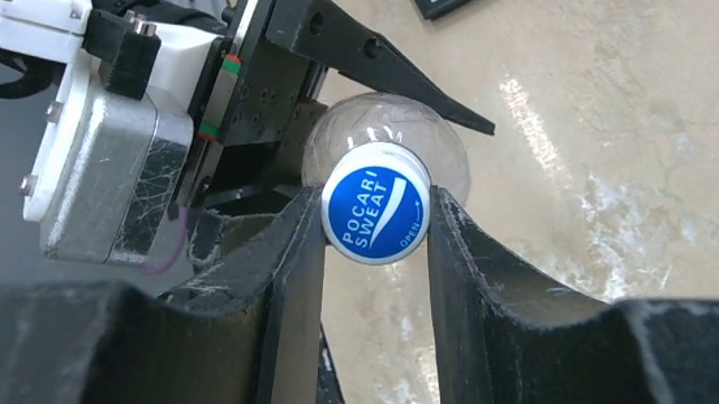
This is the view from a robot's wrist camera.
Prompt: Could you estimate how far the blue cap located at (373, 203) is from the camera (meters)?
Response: Around 0.131 m

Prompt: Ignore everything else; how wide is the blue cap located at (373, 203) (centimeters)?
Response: Around 2.7 cm

